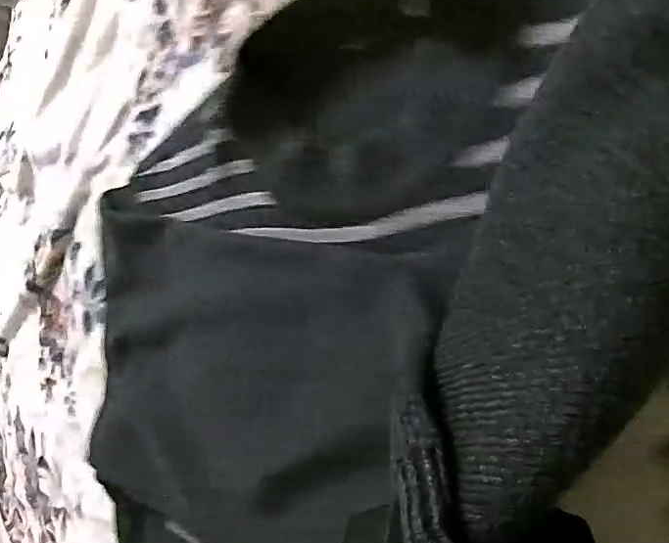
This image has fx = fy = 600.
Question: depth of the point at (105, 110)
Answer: Roughly 496 millimetres

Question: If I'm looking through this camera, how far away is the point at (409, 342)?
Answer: Roughly 239 millimetres

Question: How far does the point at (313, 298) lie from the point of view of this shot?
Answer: Roughly 282 millimetres

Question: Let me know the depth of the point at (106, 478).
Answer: Roughly 430 millimetres

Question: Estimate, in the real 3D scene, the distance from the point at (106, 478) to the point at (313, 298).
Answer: Roughly 270 millimetres

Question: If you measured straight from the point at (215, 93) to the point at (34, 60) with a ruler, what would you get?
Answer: Roughly 545 millimetres

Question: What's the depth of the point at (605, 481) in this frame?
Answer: Roughly 180 millimetres

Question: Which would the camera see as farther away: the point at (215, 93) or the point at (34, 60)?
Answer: The point at (34, 60)

